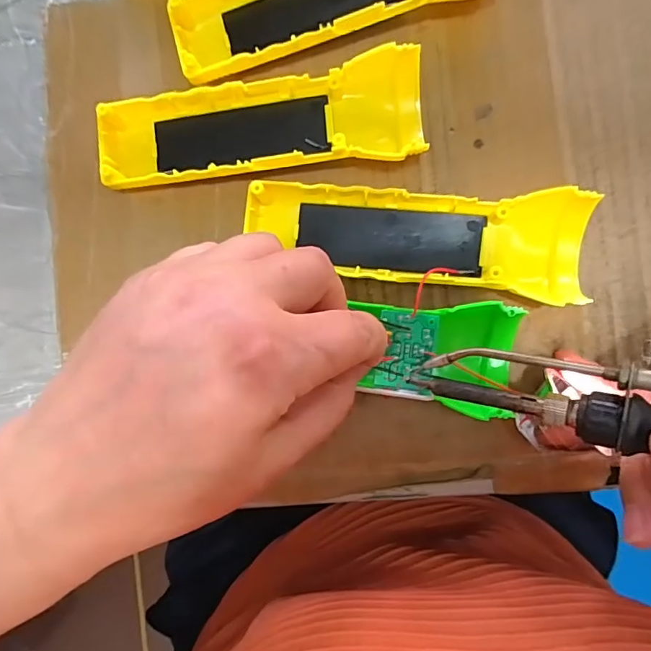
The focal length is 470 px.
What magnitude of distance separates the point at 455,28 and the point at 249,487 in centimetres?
24.7

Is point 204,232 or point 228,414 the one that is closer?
point 228,414

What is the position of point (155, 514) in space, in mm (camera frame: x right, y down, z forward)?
(-51, 57, 139)

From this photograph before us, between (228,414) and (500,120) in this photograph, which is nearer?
(228,414)

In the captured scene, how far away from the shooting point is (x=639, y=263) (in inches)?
9.43

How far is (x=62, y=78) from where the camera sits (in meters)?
0.261

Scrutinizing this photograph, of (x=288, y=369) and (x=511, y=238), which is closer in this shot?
(x=288, y=369)

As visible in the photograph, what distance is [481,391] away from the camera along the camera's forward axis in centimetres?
19.6

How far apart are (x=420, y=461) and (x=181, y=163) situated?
0.209 metres

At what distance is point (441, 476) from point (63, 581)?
0.172m

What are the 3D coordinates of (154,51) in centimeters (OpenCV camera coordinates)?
(-9.4, -15.1, 26.2)

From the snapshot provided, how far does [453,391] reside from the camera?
0.659 ft

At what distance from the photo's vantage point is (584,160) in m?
0.244

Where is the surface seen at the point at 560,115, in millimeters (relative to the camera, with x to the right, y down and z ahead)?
(119, -106, 247)

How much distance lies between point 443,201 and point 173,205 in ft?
0.460

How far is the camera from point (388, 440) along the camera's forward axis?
9.51 inches

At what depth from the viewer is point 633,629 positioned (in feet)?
0.628

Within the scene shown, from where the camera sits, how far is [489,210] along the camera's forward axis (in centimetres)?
22.6

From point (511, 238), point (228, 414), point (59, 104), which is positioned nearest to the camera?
point (228, 414)

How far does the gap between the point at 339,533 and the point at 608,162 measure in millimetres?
266

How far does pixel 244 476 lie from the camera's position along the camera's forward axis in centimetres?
14.7

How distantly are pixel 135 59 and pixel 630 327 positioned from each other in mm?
297

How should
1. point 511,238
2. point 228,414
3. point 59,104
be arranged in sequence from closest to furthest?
1. point 228,414
2. point 511,238
3. point 59,104
